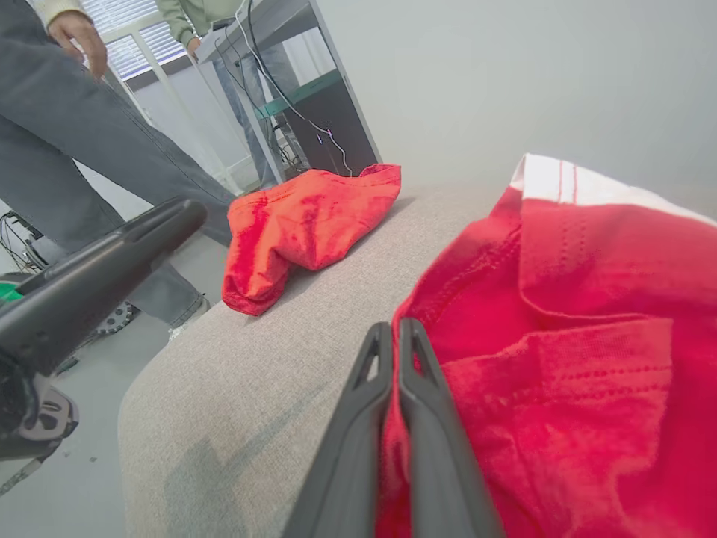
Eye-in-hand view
Distance from camera to the point at (163, 227): does it exceed 100 millimetres?
Answer: yes
What is the distance between the camera and the point at (486, 75)? A rough figure will do.
Answer: 674 millimetres
What depth does the camera see the point at (712, 99) at? A rough figure will do.
Answer: 435 millimetres
